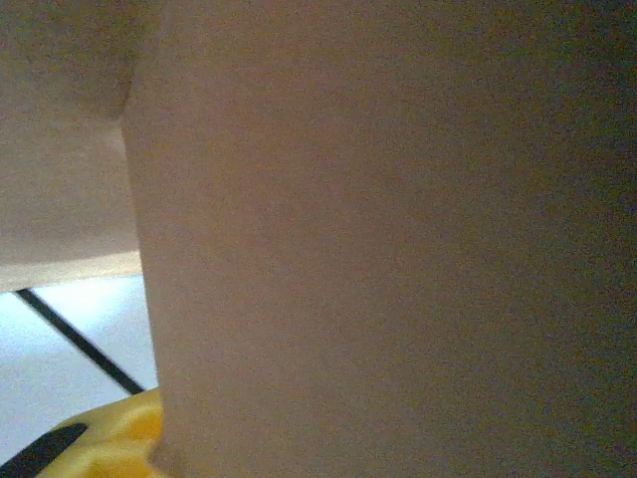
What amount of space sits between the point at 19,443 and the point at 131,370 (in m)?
0.03

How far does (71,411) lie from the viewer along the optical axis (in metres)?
0.12

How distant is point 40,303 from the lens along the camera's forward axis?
0.420 feet

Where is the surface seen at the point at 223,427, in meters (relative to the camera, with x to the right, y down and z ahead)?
(-0.013, 0.026, 0.054)

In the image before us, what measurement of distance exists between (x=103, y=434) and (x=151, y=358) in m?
0.07

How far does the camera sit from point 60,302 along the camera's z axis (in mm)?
130

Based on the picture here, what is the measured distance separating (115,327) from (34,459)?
0.08m

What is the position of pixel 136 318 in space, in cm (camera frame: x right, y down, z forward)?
(-6.1, 2.6, 13.4)

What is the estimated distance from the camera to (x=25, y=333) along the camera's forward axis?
0.12 m

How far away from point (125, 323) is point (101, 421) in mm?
73

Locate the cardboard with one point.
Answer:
(378, 240)

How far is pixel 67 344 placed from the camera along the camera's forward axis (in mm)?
125

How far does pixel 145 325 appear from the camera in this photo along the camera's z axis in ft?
0.44

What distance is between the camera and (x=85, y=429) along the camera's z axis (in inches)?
2.49

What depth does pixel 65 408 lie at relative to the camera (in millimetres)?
117
